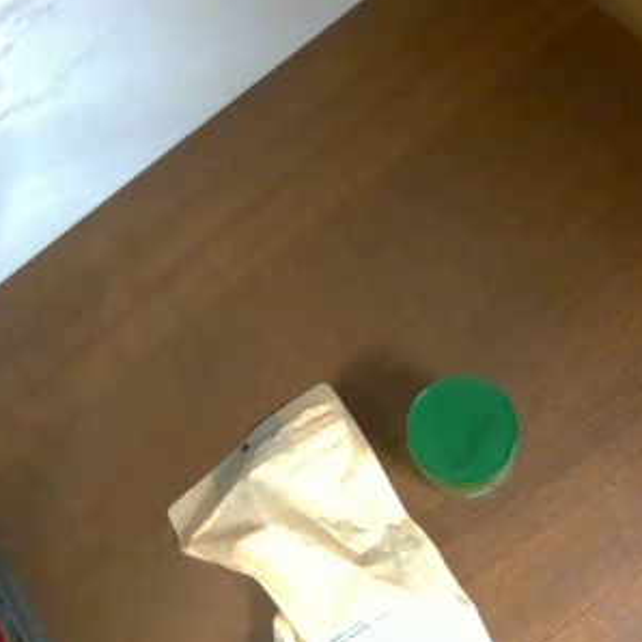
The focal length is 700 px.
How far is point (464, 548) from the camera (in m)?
0.48
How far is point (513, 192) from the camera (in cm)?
53.9
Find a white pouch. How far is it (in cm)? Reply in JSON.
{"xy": [335, 565], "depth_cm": 44.9}
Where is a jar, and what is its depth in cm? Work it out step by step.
Location: (464, 434)
Edges: (448, 491), (477, 376)
Size in pixels = √((477 − 448)² + (491 − 376)²) = 119 px
True size ≈ 7.0 cm
Distance from the camera = focal length × true size ÷ size in pixels = 700 × 7.0 ÷ 119 = 41.2 cm
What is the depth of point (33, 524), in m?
0.55
